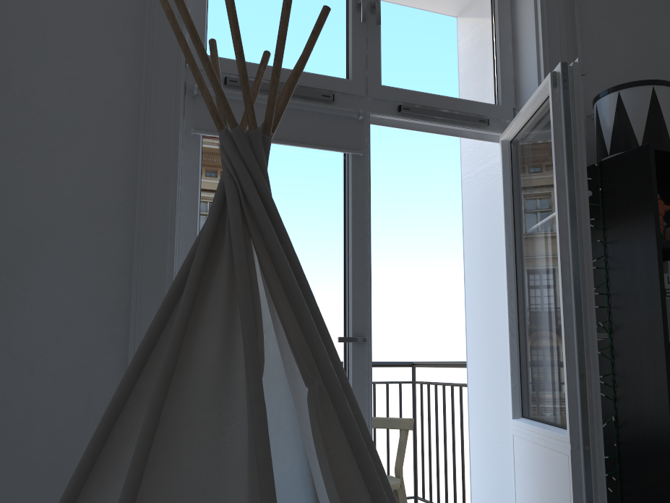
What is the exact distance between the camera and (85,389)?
164cm

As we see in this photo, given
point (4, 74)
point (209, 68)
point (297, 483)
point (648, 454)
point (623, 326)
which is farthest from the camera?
point (623, 326)

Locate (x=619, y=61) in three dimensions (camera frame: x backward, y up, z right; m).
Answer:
(-2.51, 0.74, 1.11)

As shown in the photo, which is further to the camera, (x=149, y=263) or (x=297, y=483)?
(x=149, y=263)

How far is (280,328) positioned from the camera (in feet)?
3.92

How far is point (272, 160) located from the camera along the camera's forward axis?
81.6 inches

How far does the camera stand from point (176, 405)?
999mm

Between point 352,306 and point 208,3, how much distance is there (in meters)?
1.08

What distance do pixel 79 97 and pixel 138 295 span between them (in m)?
0.57

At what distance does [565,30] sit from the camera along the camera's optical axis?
2384mm

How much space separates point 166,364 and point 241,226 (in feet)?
0.88

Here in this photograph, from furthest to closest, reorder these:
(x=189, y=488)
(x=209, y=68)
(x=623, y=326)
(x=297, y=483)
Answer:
1. (x=623, y=326)
2. (x=297, y=483)
3. (x=209, y=68)
4. (x=189, y=488)

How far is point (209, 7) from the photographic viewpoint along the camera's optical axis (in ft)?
6.82

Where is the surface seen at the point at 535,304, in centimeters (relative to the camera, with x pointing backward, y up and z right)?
(-206, -17, 65)

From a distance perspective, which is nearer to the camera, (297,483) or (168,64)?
(297,483)

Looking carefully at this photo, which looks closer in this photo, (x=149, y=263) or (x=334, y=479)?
(x=334, y=479)

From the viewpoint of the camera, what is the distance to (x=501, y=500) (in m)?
2.37

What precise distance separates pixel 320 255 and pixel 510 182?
77cm

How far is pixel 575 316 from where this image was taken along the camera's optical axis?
1.71 meters

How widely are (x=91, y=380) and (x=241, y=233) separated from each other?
0.81m

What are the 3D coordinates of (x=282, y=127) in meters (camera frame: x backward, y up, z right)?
(-2.08, 0.40, -0.17)

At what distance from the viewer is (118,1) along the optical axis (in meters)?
1.84

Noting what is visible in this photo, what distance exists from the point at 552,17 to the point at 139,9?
58.0 inches
